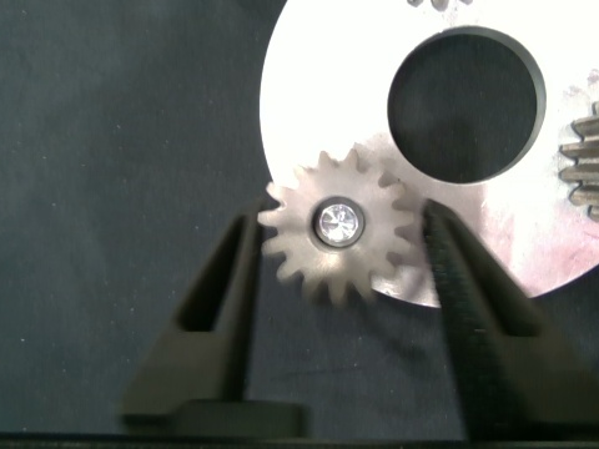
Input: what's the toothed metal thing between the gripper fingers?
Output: It's a small metal spur gear with a shiny pin showing in its center.
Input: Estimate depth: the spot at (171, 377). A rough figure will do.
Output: About 70 mm.
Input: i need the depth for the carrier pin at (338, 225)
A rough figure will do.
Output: About 111 mm.
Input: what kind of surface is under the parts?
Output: A dark, nearly black flat surface with light specks on it.
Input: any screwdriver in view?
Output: No, none visible.
